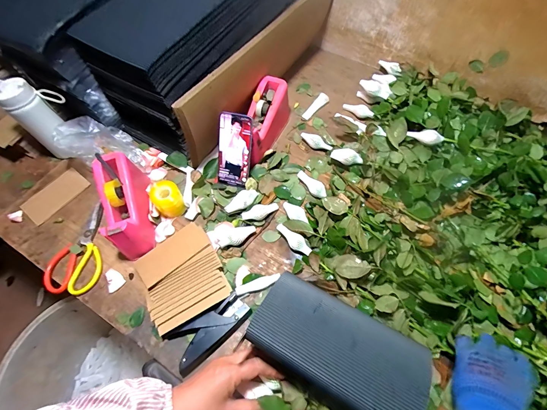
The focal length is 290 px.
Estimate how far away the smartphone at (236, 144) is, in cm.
64.2
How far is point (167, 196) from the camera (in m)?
0.604
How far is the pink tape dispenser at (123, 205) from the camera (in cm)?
59.4
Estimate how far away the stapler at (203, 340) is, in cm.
53.0
